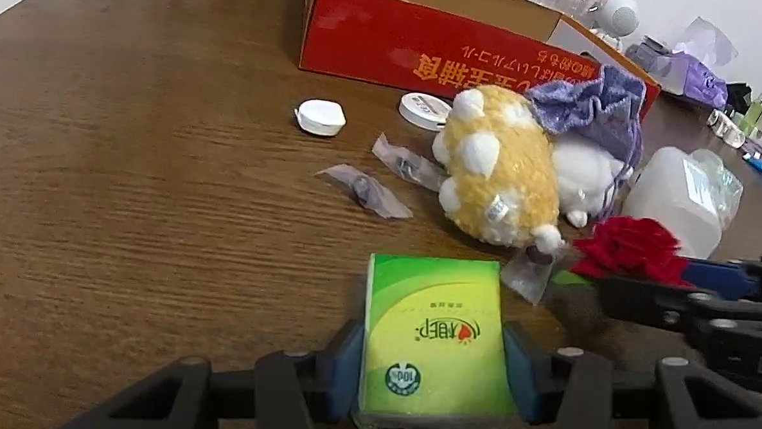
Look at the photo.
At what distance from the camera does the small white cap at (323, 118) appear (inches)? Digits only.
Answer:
10.7
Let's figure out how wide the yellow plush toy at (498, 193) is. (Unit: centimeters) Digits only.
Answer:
5.3
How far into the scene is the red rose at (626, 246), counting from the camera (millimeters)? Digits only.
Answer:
205
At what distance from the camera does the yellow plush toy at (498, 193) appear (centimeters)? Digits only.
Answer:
21.7
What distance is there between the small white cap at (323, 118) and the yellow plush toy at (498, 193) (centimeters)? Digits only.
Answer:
11.9
